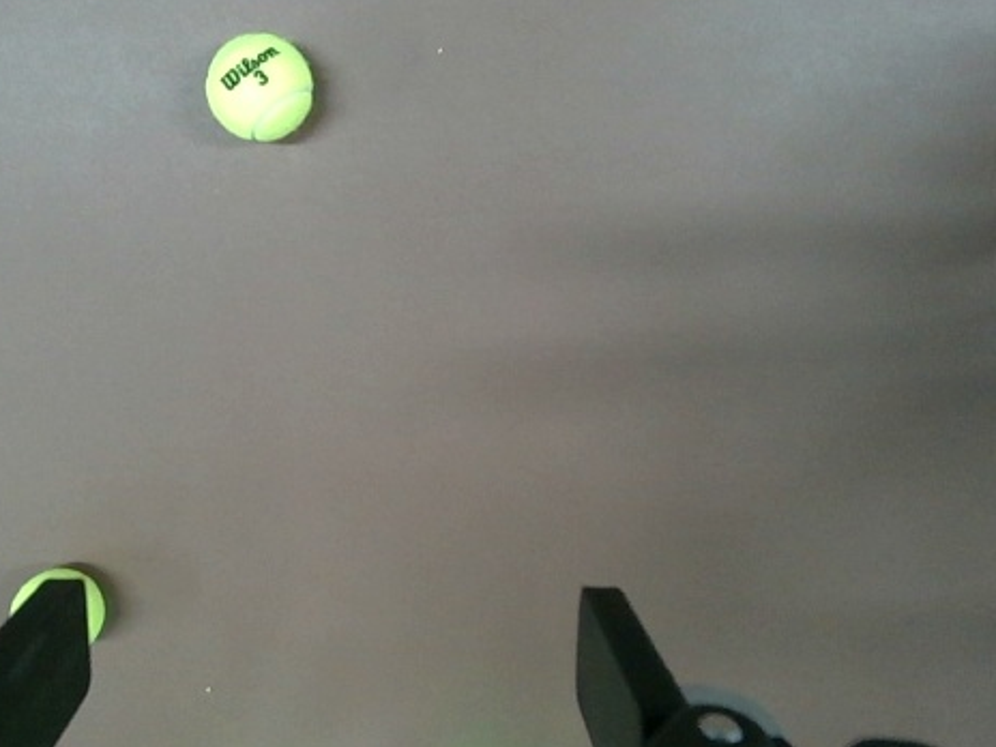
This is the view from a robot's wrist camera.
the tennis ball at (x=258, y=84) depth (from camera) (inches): 20
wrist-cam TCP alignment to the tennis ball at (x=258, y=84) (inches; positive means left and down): [+3, -7]
